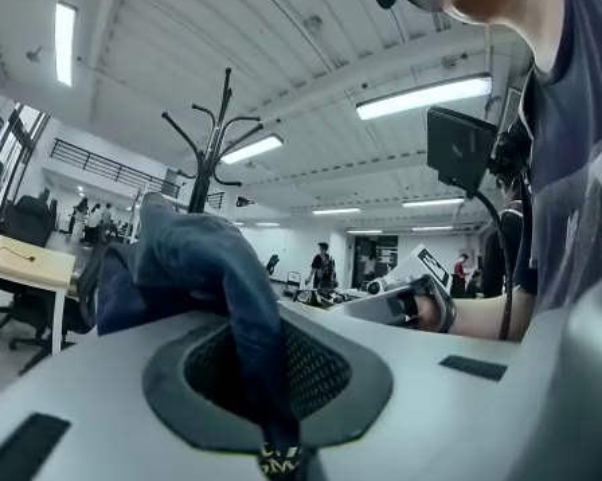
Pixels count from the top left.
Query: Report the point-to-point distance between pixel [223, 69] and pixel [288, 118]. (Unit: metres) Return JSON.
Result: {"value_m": 1.08}
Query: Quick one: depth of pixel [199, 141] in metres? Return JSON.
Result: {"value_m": 3.03}
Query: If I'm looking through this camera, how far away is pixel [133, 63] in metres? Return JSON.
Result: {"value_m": 1.25}
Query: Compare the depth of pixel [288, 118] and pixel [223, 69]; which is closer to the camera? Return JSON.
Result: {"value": "pixel [223, 69]"}
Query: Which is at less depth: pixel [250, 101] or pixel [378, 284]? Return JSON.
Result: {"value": "pixel [378, 284]"}
